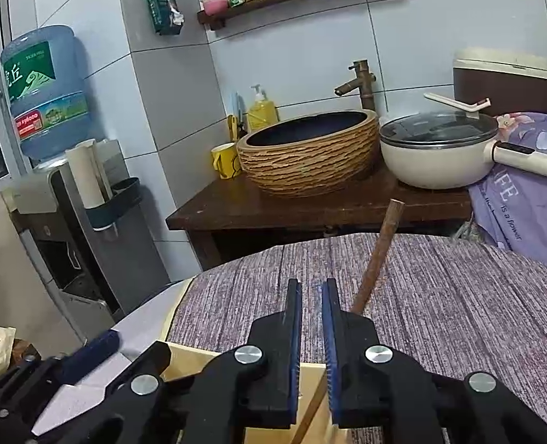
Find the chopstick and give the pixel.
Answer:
(379, 253)

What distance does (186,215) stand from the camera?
92.8 centimetres

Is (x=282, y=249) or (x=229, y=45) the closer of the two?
(x=282, y=249)

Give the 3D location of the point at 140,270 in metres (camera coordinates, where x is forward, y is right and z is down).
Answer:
(1.060, -0.445, 0.163)

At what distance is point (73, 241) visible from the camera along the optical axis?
0.84 m

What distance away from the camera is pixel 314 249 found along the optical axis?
589 mm

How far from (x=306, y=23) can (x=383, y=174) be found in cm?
57.5

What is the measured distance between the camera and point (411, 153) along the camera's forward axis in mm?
626

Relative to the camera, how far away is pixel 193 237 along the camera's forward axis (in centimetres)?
103.8

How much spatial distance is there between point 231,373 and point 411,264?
1.503 ft

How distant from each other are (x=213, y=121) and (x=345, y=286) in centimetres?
87.9

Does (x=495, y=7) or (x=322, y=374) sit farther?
(x=495, y=7)

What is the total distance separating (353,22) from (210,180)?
711mm

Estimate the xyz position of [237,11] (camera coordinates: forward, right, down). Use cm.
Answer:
(95.9, -13.6, -69.1)

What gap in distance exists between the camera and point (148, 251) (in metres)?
1.10

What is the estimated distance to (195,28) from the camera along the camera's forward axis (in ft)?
3.42

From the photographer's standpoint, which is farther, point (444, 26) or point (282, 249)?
point (444, 26)

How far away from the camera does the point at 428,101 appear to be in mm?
936
